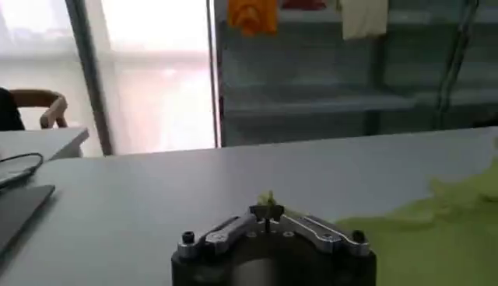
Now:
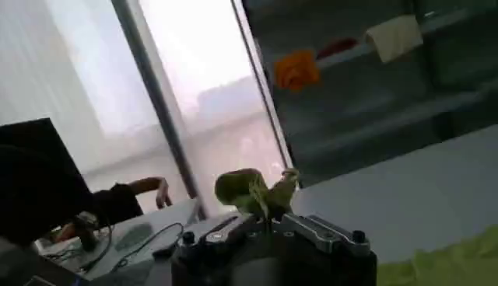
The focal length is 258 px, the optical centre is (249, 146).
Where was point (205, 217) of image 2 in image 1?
[110, 154]
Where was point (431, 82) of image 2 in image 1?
[375, 78]
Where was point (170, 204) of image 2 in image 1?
[64, 128]
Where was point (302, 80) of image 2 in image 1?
[256, 26]
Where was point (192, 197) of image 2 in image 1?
[99, 127]
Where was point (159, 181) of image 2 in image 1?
[55, 98]
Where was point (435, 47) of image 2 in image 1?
[390, 43]
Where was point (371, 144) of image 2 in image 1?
[304, 122]
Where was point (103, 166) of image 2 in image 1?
out of view
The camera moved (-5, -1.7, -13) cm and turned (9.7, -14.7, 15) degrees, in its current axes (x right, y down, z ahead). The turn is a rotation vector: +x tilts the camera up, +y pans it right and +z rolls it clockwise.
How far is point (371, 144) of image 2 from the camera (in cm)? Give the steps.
Match in image 1: (304, 122)
Lens distortion: small
With the camera's turn undone = (304, 122) rotated by (-9.7, 14.7, -15) degrees = (374, 142)
Parallax in x = 374 - 371 = 3 px, too small to triangulate
Estimated depth: about 153.2 cm
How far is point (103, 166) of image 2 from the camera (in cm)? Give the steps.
Match in image 1: out of view, so can't triangulate
Estimated depth: about 184.1 cm
